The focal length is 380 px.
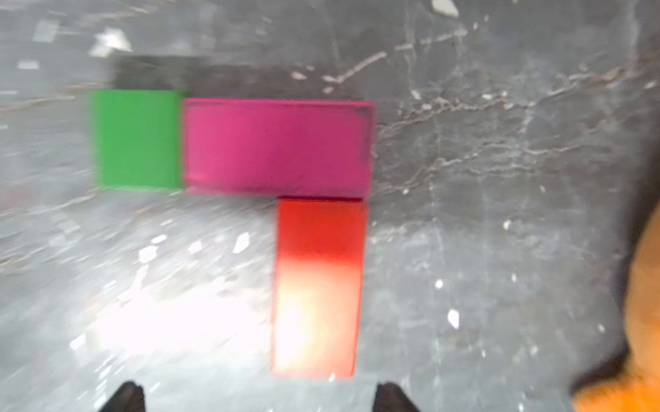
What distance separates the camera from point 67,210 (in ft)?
0.419

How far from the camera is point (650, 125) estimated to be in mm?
145

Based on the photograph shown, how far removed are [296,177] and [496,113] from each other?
7.1 cm

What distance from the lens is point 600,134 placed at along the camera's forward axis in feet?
0.473

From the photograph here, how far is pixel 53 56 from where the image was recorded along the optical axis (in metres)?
0.114

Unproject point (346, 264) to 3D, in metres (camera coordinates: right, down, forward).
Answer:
(0.004, 0.018, 0.129)

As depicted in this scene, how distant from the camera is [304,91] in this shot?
128mm

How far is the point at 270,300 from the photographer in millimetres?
146

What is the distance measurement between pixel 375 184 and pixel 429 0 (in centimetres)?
5.8

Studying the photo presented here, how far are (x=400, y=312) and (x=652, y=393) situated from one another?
0.273 feet

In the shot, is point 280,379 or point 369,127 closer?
point 369,127

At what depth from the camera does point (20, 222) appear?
12.7 cm

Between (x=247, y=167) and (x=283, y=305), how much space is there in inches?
1.82

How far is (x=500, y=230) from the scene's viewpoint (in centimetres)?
14.9

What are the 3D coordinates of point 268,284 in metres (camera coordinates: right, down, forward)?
(-0.025, 0.028, 0.144)

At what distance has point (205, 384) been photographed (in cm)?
15.3

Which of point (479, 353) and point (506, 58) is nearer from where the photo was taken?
point (506, 58)

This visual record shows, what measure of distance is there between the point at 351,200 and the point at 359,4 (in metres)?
0.059

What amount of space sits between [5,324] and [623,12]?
24.4 centimetres

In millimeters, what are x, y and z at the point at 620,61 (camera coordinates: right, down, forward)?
(92, -44, 138)
